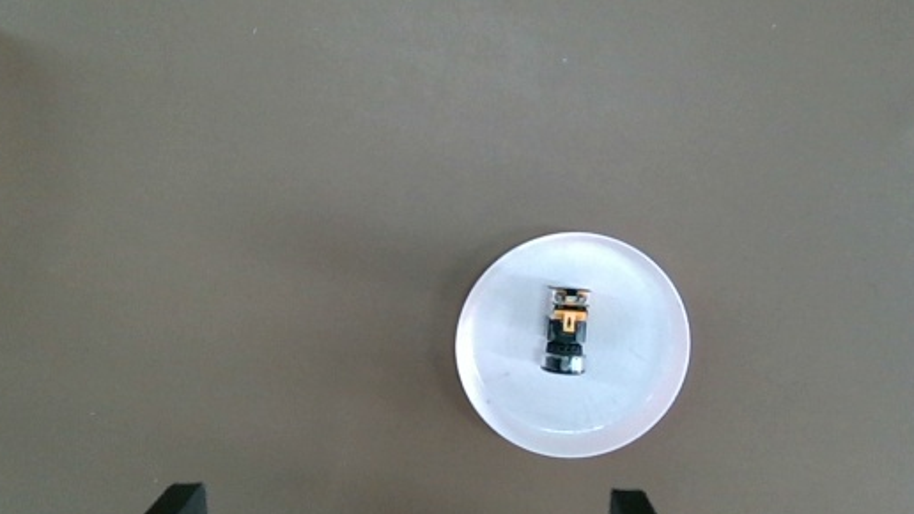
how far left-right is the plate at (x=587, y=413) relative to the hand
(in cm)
Roughly 11.9 cm to the right for the plate at (x=587, y=413).
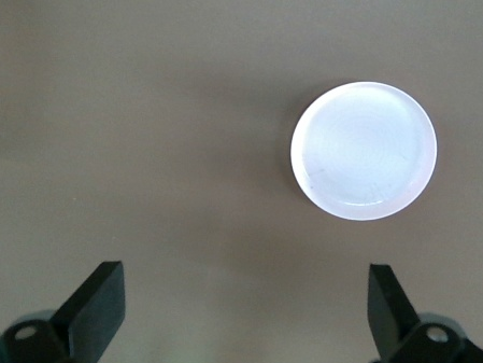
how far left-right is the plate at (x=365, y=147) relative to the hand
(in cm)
Roughly 12.7 cm to the right for the plate at (x=365, y=147).
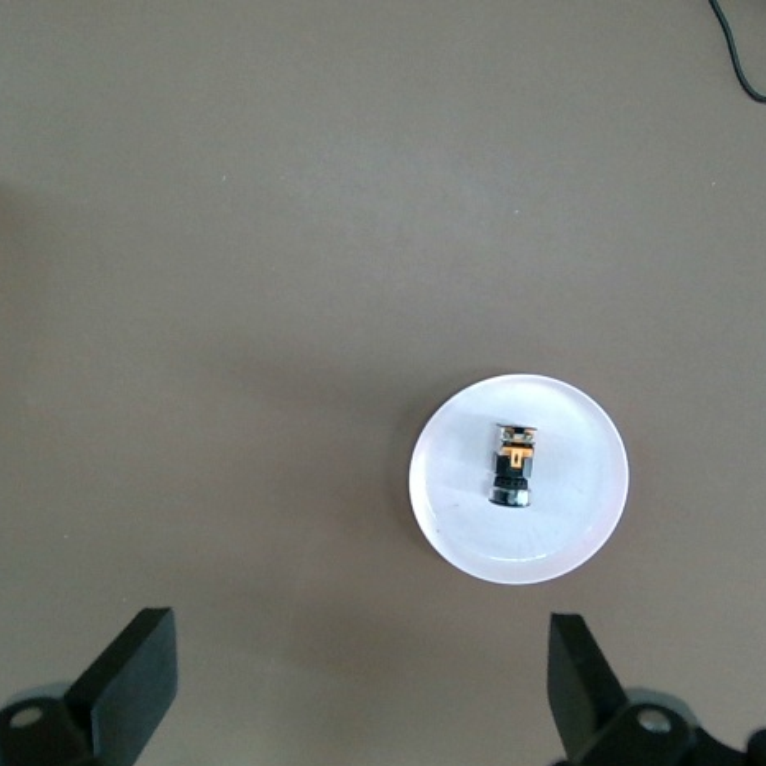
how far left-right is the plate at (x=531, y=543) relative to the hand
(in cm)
Roughly 12.1 cm to the right for the plate at (x=531, y=543).
